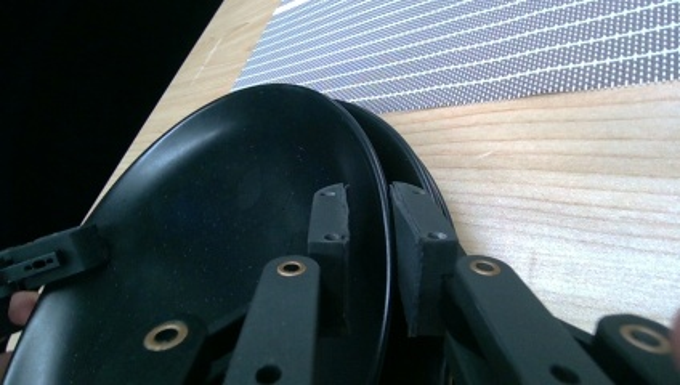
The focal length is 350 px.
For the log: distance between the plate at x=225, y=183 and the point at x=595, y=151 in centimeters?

Measured point to point, the plate at x=225, y=183 and the point at x=595, y=151 are 17.5 cm apart.

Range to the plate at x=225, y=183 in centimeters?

Relative to the camera, the plate at x=225, y=183 sits at a depth of 20.1 cm.

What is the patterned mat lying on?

The patterned mat is lying on the wooden table.

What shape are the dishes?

round with raised rims

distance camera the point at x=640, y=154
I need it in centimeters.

The z-distance from the camera to the point at x=640, y=154 is 11.2 cm.

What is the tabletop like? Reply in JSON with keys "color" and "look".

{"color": "light tan", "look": "wood grain"}

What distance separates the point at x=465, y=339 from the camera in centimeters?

From the lens, the point at x=465, y=339 is about 6.4 cm away.

